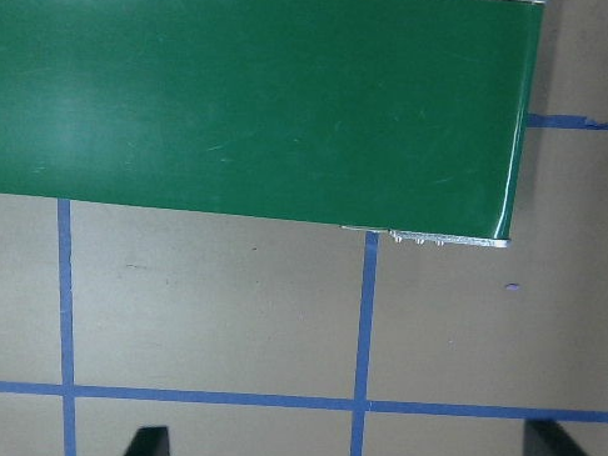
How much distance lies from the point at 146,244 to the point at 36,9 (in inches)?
7.40

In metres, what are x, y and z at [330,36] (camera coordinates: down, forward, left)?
(-0.121, 0.364, -0.017)

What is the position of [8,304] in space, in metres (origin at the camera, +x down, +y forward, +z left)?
(0.063, 0.478, 0.244)

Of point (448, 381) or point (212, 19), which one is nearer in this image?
point (212, 19)

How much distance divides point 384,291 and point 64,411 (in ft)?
0.95

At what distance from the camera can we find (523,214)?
1.491 feet

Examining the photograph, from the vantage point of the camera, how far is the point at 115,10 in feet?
1.19

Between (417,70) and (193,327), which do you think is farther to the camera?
(193,327)

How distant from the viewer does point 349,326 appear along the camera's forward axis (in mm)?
476

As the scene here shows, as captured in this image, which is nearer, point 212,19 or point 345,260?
point 212,19

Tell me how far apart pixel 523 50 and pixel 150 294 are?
331mm

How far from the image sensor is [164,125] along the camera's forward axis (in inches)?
14.80

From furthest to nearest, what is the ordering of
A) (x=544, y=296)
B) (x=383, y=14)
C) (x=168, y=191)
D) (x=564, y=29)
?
(x=544, y=296)
(x=564, y=29)
(x=168, y=191)
(x=383, y=14)

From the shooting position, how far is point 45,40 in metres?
0.37

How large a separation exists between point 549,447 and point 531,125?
1.169ft

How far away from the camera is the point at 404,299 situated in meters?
0.47

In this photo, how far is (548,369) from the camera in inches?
18.89

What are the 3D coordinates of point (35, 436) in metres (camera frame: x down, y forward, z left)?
(0.180, 0.501, 0.232)

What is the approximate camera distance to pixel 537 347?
476 millimetres

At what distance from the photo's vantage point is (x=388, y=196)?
1.252 ft

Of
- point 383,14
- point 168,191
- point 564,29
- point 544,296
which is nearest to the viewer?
point 383,14

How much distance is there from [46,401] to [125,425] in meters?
0.07

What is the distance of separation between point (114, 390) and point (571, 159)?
416mm
